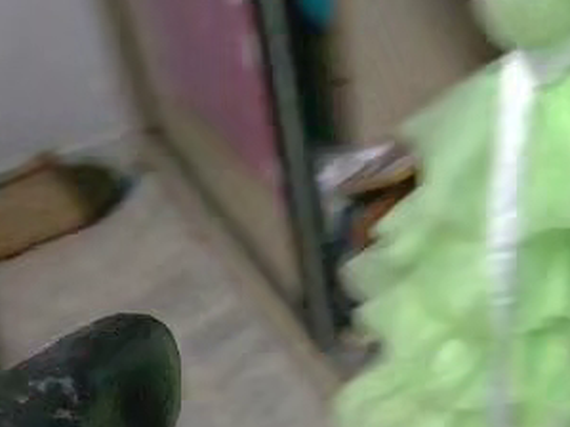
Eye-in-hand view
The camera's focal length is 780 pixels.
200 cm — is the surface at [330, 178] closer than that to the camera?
yes
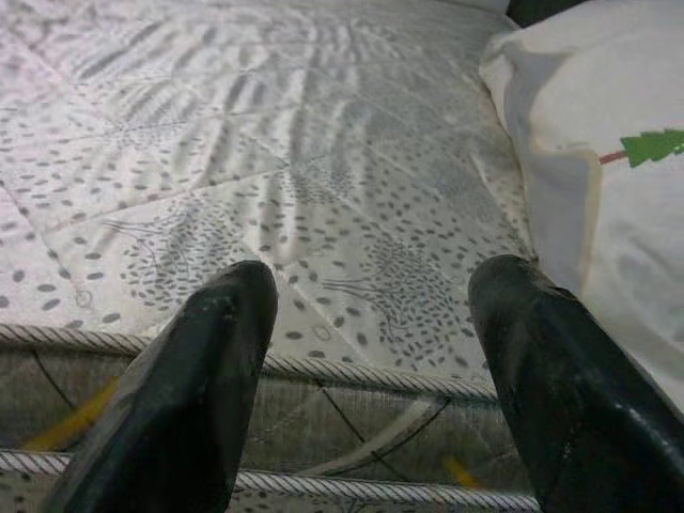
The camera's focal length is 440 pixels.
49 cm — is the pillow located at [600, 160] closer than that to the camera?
yes
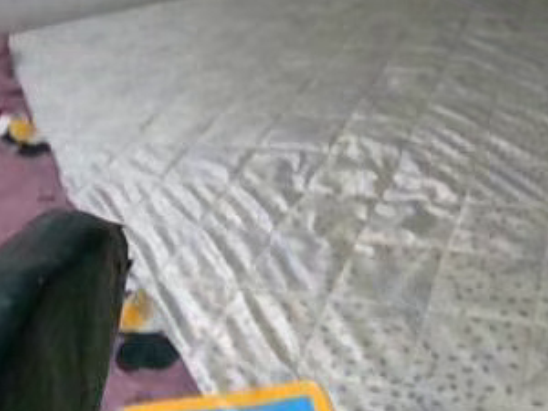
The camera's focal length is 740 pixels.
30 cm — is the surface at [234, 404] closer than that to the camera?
no
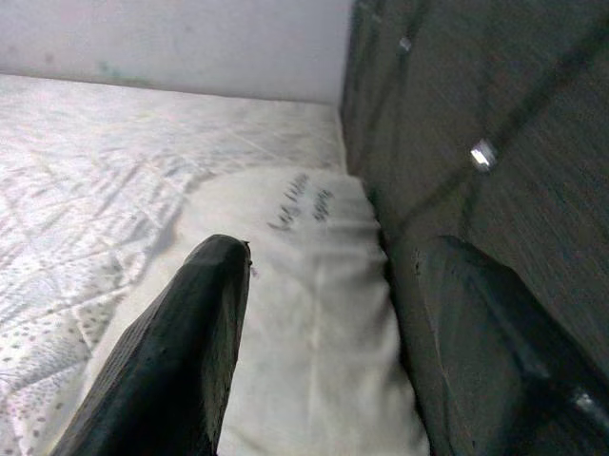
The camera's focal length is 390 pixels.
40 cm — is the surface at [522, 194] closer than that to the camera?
yes
